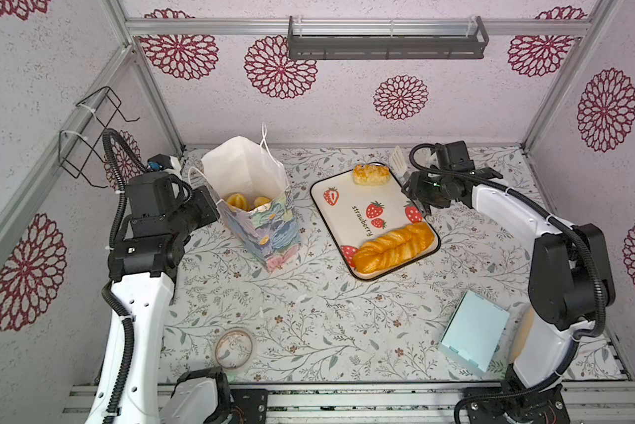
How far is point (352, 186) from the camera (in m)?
1.13
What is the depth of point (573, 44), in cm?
100.4
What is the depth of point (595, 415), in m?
0.76
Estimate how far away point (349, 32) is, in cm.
94.9
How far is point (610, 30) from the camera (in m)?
0.92
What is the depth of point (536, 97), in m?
1.15
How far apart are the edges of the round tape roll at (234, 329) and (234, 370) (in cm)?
8.4
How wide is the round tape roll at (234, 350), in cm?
8.8
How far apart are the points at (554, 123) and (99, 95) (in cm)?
126.2
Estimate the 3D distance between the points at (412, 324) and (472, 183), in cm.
39.6
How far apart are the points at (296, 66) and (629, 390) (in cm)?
110.9
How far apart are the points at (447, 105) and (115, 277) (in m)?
1.00
